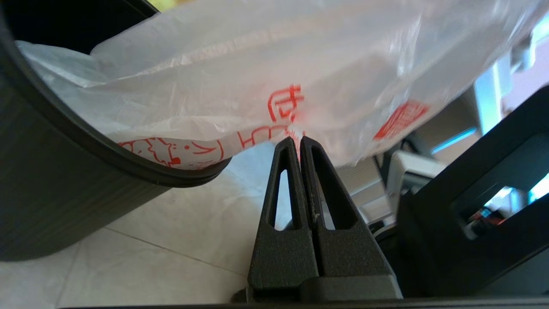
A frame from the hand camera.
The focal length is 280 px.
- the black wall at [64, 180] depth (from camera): 8.4 in
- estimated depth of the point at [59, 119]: 6.8 in
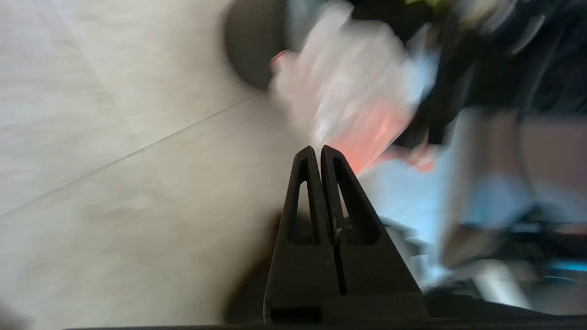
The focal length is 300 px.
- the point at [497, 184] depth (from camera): 50.3 in
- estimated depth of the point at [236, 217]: 27.1 in
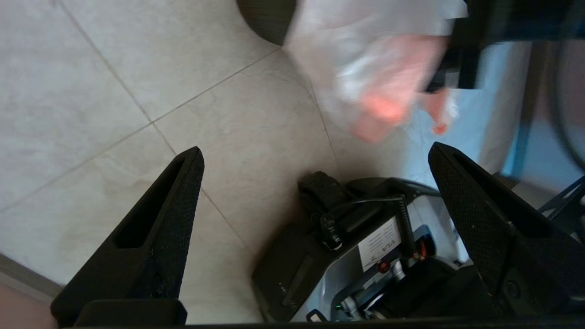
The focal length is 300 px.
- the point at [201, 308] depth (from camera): 28.6 in
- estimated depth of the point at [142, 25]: 17.1 in
